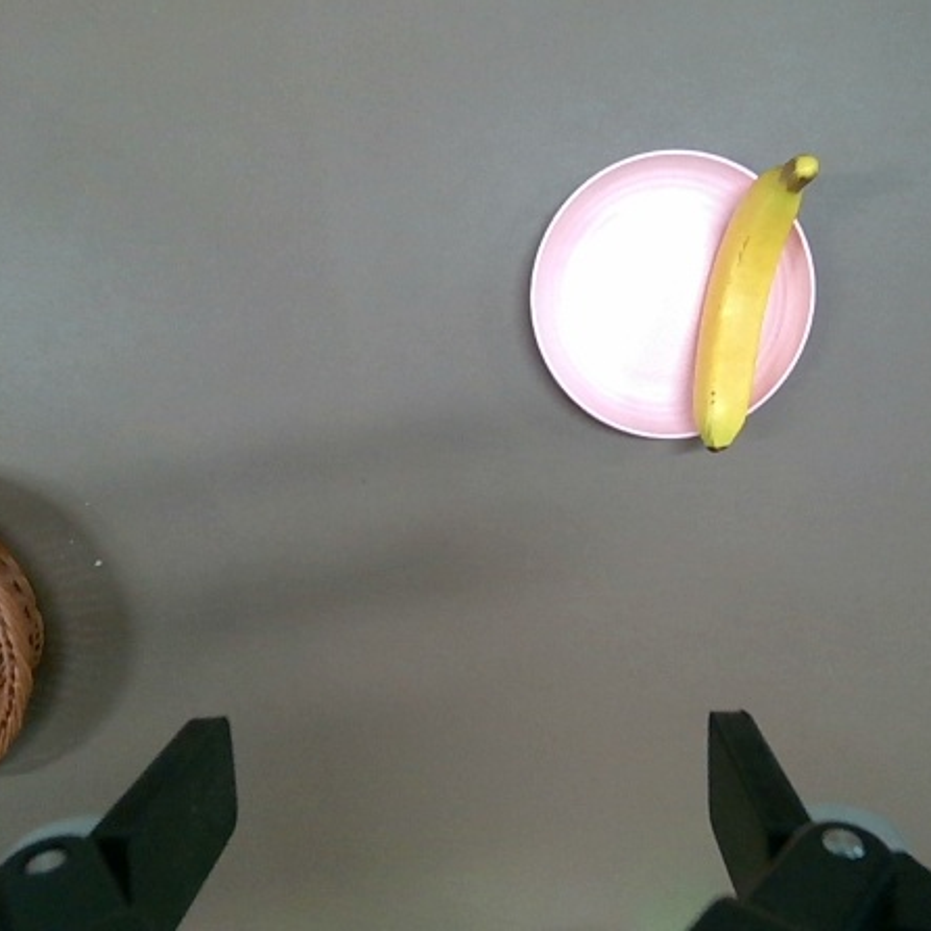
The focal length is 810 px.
- Where's the banana relative to you, gripper frame, all three ways (cm)? Round it. Write numbers in words.
- sixteen centimetres right, fourteen centimetres up, thirty-seven centimetres forward
- Please estimate the fingertips' distance from the pink plate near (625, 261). [cm] Round it. Write numbers in words.
- forty-five centimetres
